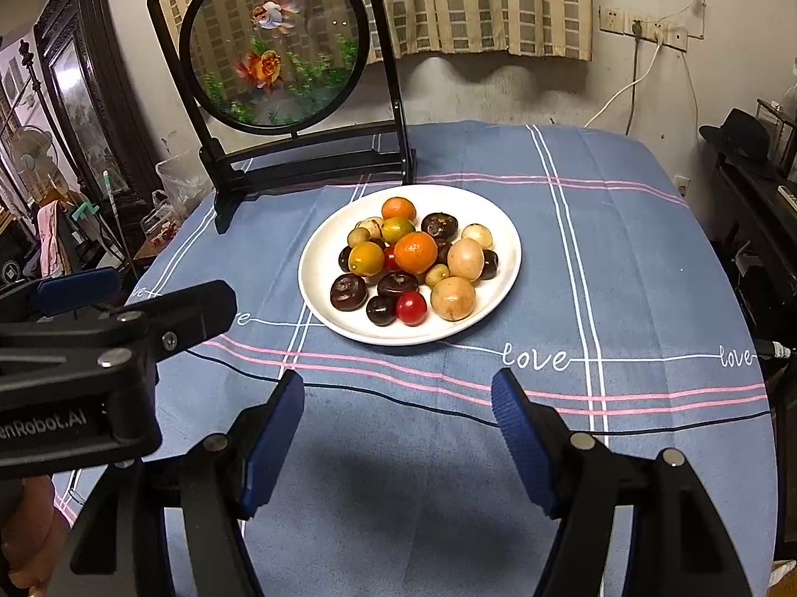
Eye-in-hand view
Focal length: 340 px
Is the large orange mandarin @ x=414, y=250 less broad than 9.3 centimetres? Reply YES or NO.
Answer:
YES
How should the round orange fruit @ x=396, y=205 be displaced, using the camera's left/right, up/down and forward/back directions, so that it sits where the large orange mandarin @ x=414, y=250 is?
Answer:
2 centimetres to the right, 7 centimetres down, 8 centimetres back
